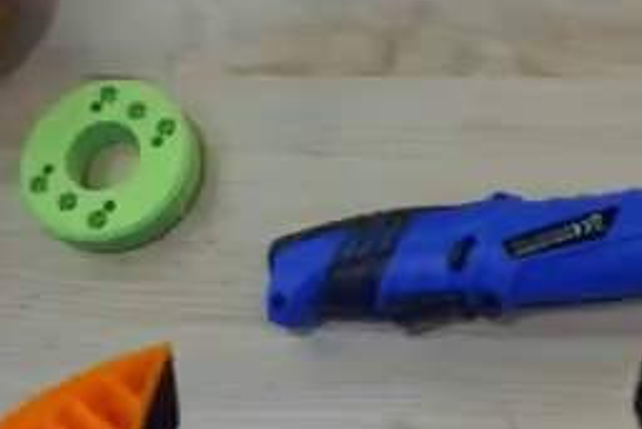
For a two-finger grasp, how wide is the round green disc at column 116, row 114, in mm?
87 mm

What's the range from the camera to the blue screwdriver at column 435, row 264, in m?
0.396 m

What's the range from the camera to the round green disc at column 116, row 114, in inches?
18.1 in

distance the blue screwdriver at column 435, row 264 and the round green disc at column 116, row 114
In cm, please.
18.7 cm

